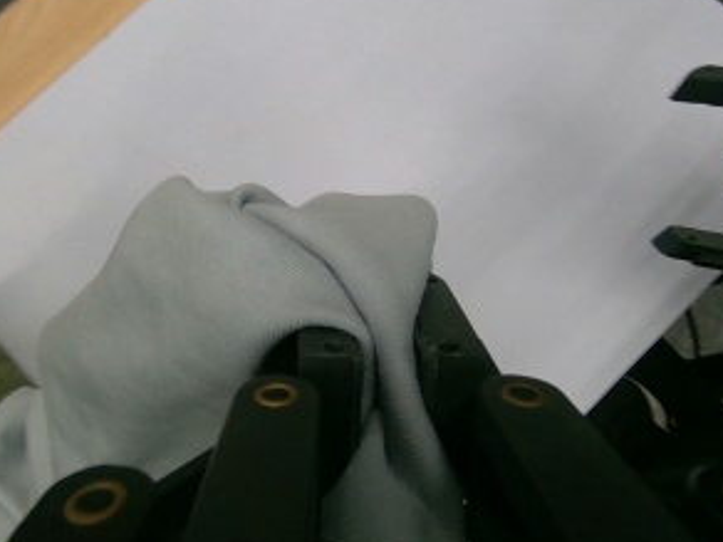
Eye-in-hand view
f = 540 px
Say how far the point at x=53, y=184 is from the point at x=518, y=288. Answer in centimetres. A rough figure will do. Don't use digits.
thirty-nine centimetres
Straight-line distance, the point at x=548, y=419 to the point at x=16, y=315? Answer in centimetres. A rough figure will do. Don't use digits.
forty-five centimetres
Q: distance between the point at x=451, y=392 and the point at x=620, y=369? Answer in centimetres. A rough figure will do. Don't use digits.
forty-one centimetres
What's the depth to the point at x=451, y=392? Answer in centimetres. A rough figure will do. Don't use digits.
eight centimetres
Which is nearer in depth, the point at x=53, y=184 or the point at x=548, y=419?
the point at x=548, y=419
Check: the point at x=620, y=369 nearer than 80 centimetres to camera? (yes/no)
yes
How far away does the point at x=16, y=315 sit from the point where this was shot? Answer in centimetres. A rough figure will do. Don't use digits.
forty centimetres
If I'm looking through this camera, how far away is the point at x=518, y=288? Answer in centimetres. A rough figure will do. Don't use digits.
forty-four centimetres
